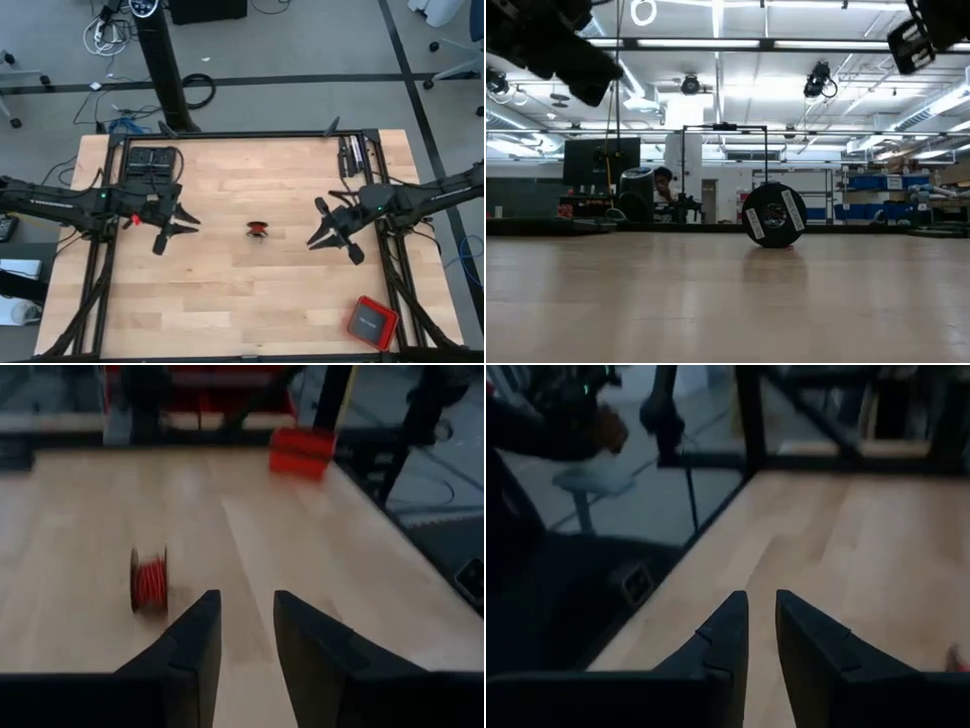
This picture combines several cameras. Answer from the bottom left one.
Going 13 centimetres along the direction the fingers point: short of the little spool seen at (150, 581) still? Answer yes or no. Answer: yes
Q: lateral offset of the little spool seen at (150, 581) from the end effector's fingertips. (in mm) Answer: left 78
